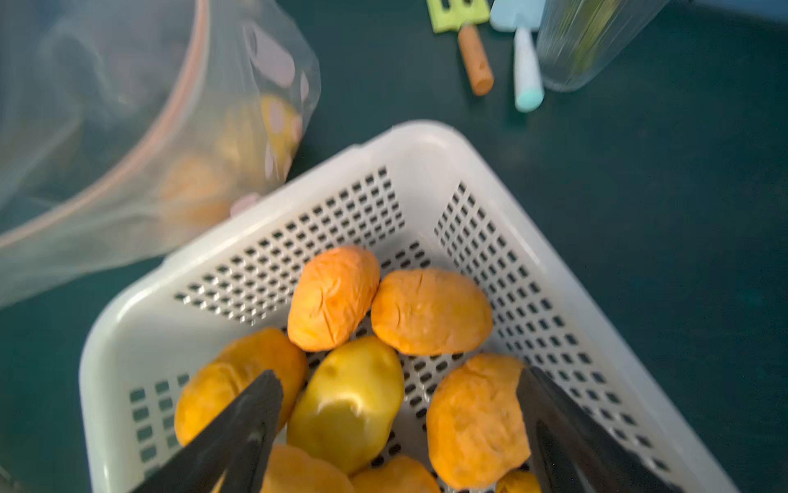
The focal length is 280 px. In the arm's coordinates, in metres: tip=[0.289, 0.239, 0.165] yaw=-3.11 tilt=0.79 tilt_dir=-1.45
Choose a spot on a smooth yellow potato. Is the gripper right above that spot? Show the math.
Smooth yellow potato: at (349, 405)
Spot straight below the gripper: (410, 356)
Error right in the picture ~ -0.041 m
Error up in the picture ~ -0.027 m
Picture right, in the arm's axes = (cos(yaw), sin(yaw)) = (cos(-3.11), sin(-3.11)) = (-1.000, -0.032)
Picture up, in the arm's axes = (-sin(yaw), cos(yaw)) = (0.032, -1.000)
Move = error right * picture right + error up * picture up = -0.041 * (-1.000, -0.032) + (-0.027) * (0.032, -1.000) = (0.040, 0.028) m
Goal = tip + move = (0.289, 0.239) + (0.040, 0.028) = (0.329, 0.267) m
Length of the move = sqrt(0.040**2 + 0.028**2) = 0.049 m
Lined up (within 0.02 m)? 0.049 >= 0.02, so no
